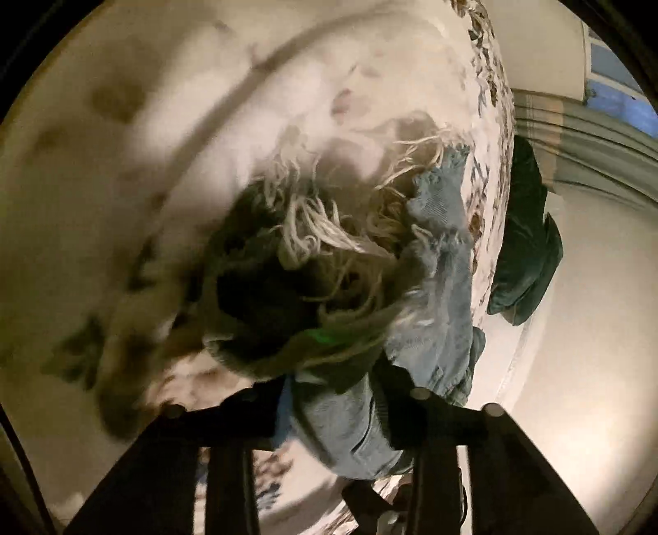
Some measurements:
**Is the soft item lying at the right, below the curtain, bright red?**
No, the soft item at the right is dark green, not bright red.

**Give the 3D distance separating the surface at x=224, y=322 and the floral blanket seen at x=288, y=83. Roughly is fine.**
13cm

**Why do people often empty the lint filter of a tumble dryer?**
Emptying the lint filter keeps air flowing well and lowers the risk of fire.

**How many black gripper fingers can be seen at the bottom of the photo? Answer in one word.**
Two

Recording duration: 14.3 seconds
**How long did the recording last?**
The recording lasted 14.3 seconds.

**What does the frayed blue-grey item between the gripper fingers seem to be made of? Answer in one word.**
Denim

